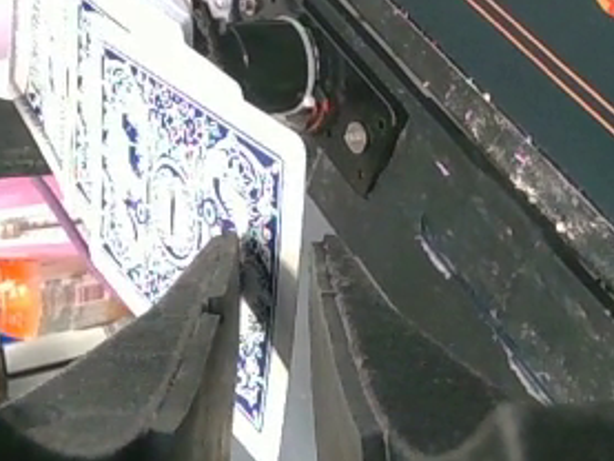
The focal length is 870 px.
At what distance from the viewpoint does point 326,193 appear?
1.936 feet

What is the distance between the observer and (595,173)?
396 millimetres

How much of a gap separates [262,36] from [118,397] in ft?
1.56

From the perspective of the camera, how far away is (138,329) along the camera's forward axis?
0.10 meters

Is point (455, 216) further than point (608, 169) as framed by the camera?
Yes

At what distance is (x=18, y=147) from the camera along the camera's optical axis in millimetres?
255

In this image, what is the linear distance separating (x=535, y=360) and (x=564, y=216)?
78 millimetres

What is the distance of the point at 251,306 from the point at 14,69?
15.9 centimetres

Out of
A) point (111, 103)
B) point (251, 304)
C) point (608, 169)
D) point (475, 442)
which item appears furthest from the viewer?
point (608, 169)

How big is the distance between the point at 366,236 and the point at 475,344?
10.7 centimetres

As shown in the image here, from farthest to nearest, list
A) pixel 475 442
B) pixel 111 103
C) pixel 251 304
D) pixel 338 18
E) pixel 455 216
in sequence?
pixel 338 18 → pixel 455 216 → pixel 111 103 → pixel 251 304 → pixel 475 442

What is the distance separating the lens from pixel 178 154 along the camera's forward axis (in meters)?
0.16

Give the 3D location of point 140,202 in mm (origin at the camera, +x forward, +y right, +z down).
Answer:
(183, -35, -6)

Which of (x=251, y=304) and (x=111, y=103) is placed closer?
(x=251, y=304)

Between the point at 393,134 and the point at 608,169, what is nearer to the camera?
the point at 608,169

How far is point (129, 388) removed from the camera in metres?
0.08

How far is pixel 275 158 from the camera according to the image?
0.14m

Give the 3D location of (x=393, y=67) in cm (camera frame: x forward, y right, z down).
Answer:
(50.9, 5.1, -9.7)

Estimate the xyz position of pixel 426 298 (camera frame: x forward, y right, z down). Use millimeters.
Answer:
(518, 70, 39)

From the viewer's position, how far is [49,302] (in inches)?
32.87

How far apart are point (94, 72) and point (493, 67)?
0.917 feet

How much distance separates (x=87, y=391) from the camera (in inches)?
3.23
